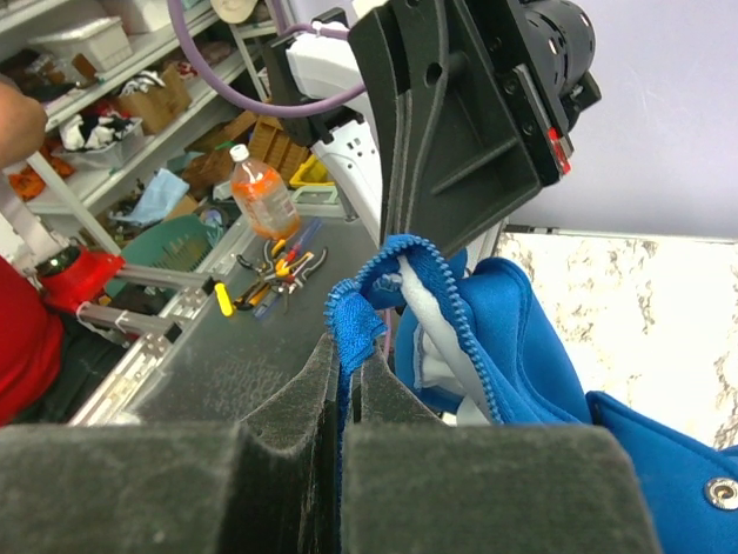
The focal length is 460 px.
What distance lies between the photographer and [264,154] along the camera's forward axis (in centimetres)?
245.8

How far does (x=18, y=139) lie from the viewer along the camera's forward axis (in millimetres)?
764

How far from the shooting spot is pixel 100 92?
192.5 centimetres

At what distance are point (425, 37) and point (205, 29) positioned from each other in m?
2.93

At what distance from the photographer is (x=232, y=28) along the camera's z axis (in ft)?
8.29

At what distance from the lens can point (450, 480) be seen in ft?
0.10

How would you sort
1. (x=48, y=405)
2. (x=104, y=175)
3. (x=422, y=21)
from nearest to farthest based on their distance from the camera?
(x=422, y=21) < (x=48, y=405) < (x=104, y=175)

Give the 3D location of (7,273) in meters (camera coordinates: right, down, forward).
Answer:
(-0.642, -0.006, 0.815)

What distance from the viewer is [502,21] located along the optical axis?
182 mm

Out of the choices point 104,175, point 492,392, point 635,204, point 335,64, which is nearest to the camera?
point 492,392

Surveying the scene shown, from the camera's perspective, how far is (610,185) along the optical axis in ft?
2.33

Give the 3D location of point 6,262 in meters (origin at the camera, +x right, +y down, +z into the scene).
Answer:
(-0.650, -0.025, 0.823)

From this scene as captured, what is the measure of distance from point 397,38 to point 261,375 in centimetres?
61.6

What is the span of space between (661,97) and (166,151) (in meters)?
2.47

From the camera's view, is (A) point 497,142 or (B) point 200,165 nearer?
(A) point 497,142

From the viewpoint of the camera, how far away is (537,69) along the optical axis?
18.4 centimetres

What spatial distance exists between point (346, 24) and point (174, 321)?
0.61 meters

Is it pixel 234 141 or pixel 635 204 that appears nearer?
pixel 635 204

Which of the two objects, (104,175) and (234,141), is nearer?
(104,175)

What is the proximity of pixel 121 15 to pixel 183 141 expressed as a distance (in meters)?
0.66

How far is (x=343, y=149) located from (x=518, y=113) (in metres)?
0.36

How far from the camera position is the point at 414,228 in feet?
0.54

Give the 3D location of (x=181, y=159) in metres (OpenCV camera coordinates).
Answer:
(-1.058, -0.664, 2.606)
